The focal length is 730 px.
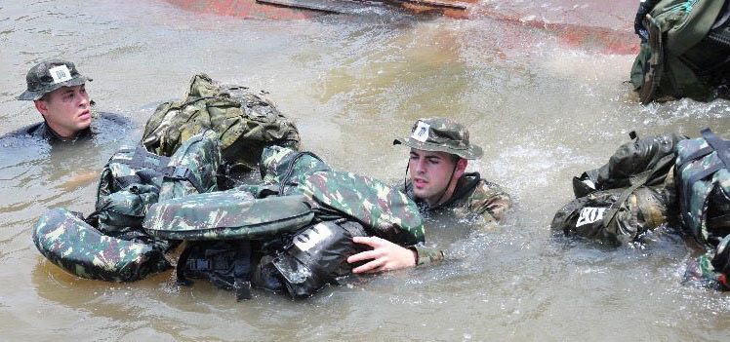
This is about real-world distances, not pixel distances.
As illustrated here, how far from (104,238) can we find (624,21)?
620cm

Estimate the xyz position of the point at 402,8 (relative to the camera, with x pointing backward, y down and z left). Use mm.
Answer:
(-10070, -2246, -518)

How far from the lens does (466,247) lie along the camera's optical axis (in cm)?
448

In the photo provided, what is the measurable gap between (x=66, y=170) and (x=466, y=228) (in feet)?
11.6

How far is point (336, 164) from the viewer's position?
6.10 m

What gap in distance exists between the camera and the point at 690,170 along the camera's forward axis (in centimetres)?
399

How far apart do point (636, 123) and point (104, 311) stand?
181 inches

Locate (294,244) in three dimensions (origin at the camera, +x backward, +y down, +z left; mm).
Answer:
(-3811, 382, 369)

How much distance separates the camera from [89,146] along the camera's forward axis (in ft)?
21.8

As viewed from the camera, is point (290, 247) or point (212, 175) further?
point (212, 175)

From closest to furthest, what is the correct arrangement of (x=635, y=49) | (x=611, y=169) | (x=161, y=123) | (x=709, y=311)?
(x=709, y=311) → (x=611, y=169) → (x=161, y=123) → (x=635, y=49)

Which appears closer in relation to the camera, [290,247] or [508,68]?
[290,247]

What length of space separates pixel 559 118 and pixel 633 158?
86.2 inches

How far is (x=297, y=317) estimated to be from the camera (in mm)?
3709

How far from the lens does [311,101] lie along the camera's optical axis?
7609 millimetres

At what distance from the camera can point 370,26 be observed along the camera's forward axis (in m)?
9.72

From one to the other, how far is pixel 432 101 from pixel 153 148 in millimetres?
2738

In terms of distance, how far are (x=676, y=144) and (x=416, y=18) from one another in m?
5.83

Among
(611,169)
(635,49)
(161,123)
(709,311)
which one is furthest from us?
(635,49)

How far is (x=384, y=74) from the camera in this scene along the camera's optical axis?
8086mm

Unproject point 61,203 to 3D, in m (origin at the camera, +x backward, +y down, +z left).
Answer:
(-5.50, 0.24, 2.28)

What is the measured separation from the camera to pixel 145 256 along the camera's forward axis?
4.09 m

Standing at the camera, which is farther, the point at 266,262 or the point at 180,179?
the point at 180,179
